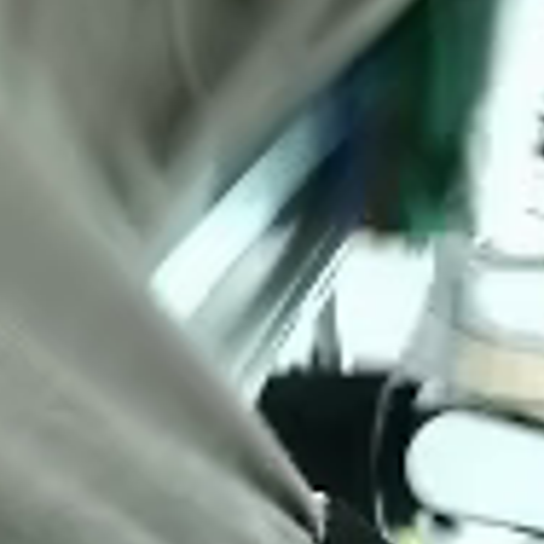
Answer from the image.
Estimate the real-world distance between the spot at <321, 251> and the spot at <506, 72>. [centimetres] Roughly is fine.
About 17 cm.

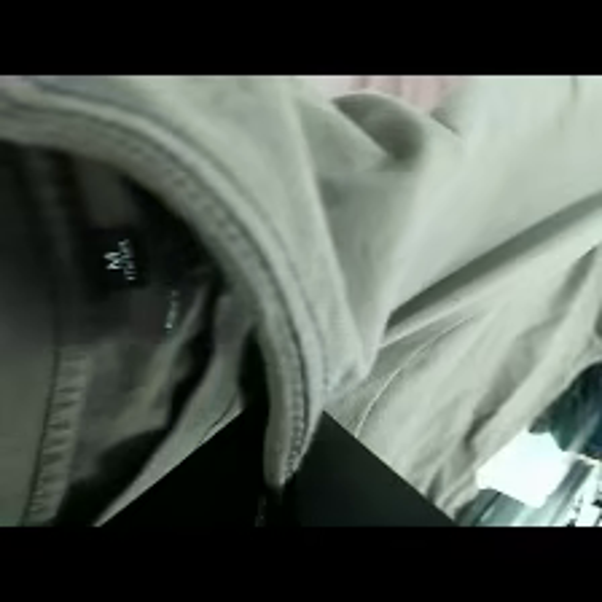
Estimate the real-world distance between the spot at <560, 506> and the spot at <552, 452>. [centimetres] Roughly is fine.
About 13 cm.

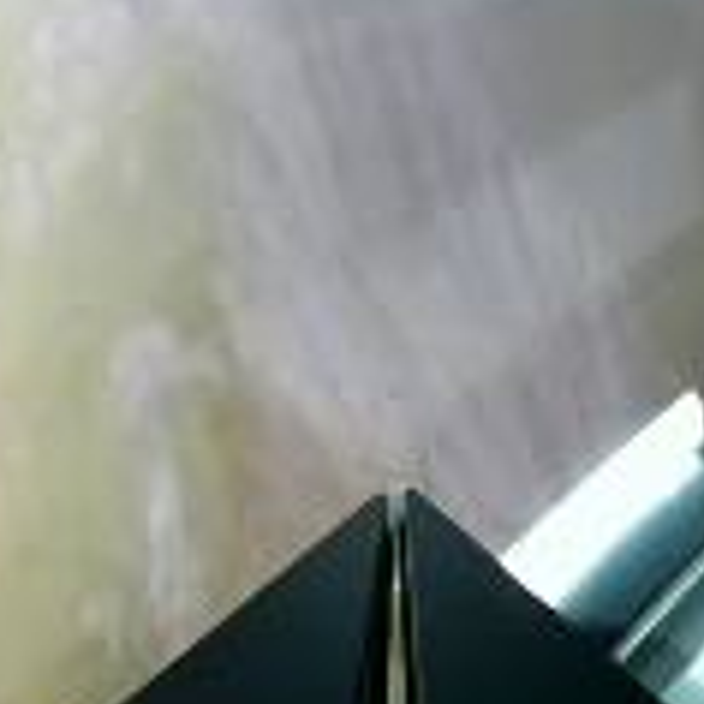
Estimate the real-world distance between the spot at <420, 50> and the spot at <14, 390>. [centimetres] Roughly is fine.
About 19 cm.

